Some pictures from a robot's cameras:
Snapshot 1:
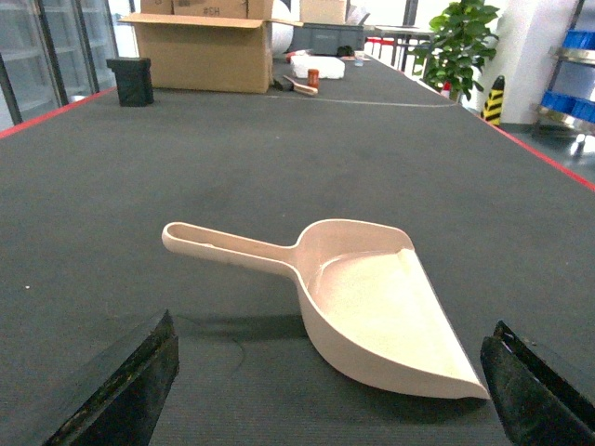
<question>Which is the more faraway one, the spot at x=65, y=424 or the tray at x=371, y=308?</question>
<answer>tray at x=371, y=308</answer>
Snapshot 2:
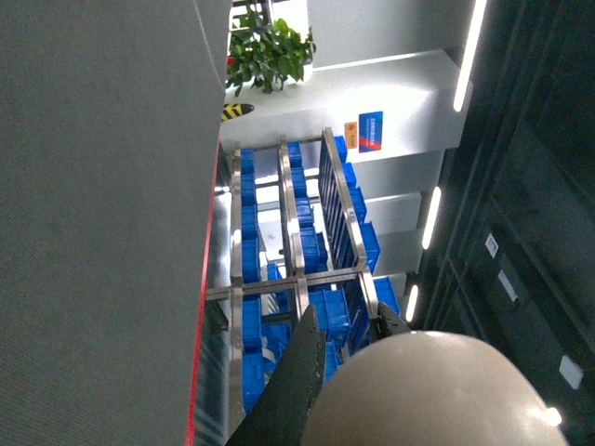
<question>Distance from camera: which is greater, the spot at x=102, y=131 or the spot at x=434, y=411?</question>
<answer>spot at x=102, y=131</answer>
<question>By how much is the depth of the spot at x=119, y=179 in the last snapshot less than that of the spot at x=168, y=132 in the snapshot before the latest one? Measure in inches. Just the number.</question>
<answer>22.7</answer>
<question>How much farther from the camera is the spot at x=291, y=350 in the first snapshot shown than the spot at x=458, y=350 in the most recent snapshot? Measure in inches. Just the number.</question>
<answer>10.9</answer>
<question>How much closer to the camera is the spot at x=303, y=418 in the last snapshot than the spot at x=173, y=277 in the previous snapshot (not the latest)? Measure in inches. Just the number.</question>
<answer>14.8</answer>
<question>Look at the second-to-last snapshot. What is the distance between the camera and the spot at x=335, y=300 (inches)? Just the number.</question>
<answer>16.4</answer>
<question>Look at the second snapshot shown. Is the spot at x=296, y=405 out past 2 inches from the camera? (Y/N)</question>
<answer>Y</answer>
